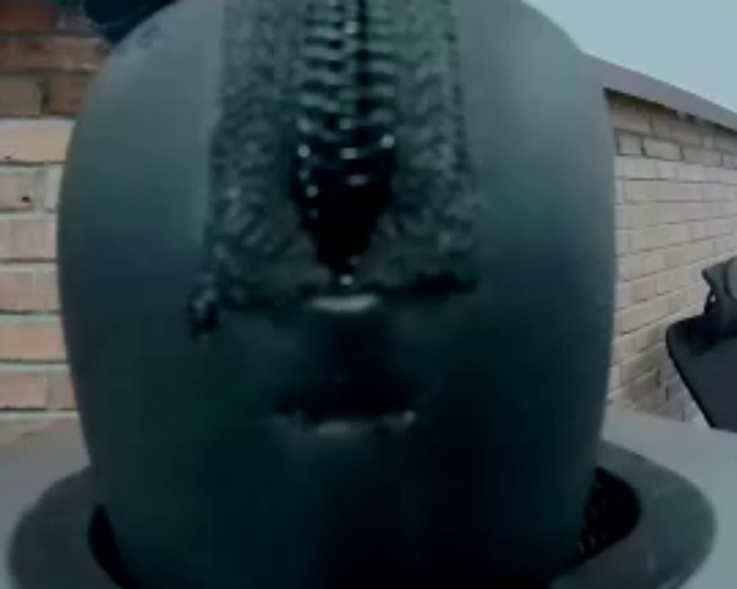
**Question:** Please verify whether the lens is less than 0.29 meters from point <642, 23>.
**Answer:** No.

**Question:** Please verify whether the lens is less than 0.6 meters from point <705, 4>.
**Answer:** No.

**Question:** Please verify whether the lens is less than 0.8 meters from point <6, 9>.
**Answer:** Yes.

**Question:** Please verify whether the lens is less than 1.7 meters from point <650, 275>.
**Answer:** Yes.

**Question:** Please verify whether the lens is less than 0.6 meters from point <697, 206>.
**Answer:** No.

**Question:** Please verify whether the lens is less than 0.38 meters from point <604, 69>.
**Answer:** No.

